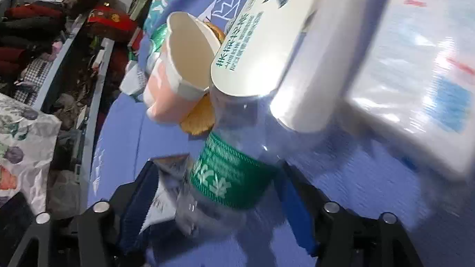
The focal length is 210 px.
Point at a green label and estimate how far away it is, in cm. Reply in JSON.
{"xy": [231, 178], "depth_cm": 9.6}
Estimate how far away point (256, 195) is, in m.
0.102
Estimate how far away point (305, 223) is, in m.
0.069
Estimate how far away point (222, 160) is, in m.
0.097
